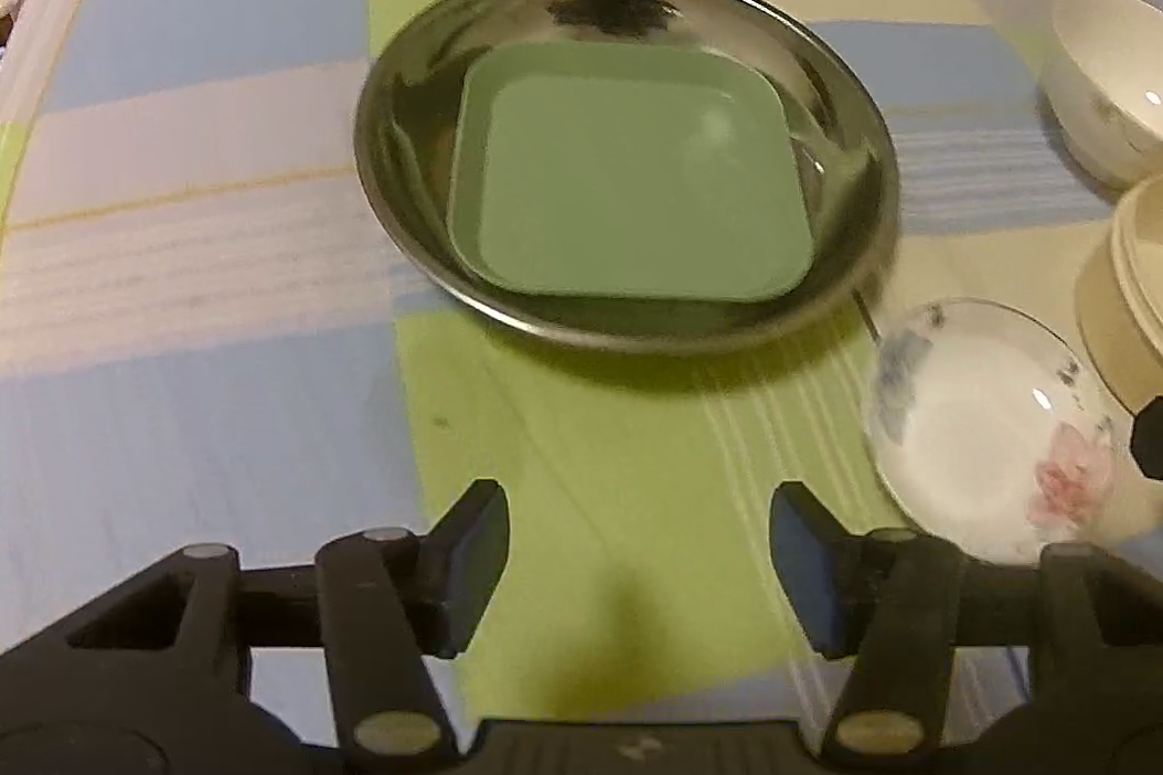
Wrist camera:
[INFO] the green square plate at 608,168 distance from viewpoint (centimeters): 33.4
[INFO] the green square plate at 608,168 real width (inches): 5.5
